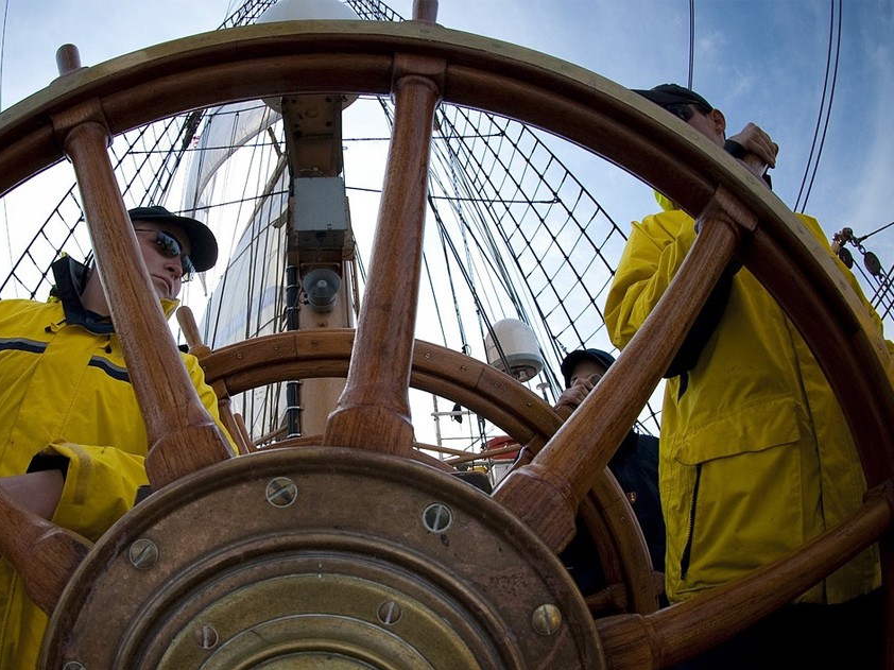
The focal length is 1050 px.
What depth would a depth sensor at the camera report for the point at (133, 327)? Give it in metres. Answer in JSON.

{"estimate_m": 1.5}

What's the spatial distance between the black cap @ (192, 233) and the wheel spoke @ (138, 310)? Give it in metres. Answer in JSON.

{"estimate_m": 1.1}

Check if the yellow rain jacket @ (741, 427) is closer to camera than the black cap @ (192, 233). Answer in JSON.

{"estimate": true}

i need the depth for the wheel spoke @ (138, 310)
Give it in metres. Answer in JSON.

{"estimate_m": 1.5}

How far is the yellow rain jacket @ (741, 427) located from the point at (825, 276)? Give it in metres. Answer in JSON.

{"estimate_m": 0.4}

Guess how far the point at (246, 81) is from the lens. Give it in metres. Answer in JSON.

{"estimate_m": 1.6}

